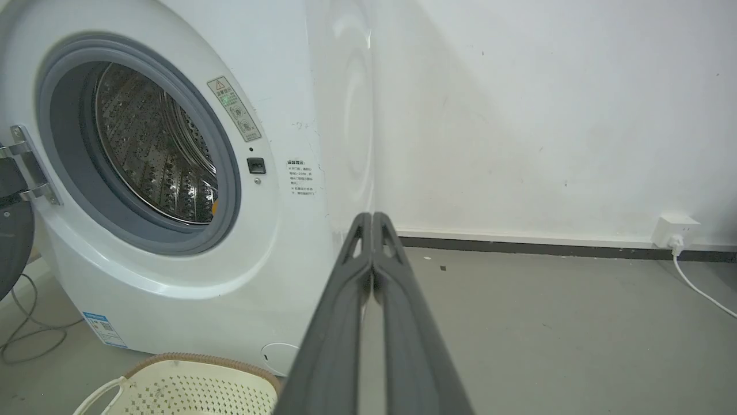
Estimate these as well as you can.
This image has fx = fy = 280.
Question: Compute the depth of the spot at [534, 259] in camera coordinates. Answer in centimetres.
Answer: It's roughly 91.0 centimetres from the lens.

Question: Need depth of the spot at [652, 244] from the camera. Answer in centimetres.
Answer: The depth is 85.7 centimetres.

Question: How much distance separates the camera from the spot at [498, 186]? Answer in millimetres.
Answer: Roughly 850 millimetres.

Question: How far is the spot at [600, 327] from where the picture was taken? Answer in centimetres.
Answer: Its depth is about 68.0 centimetres.

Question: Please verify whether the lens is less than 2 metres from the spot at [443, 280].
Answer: yes

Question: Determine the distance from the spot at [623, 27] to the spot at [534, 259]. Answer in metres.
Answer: Somewhere around 0.661 metres.

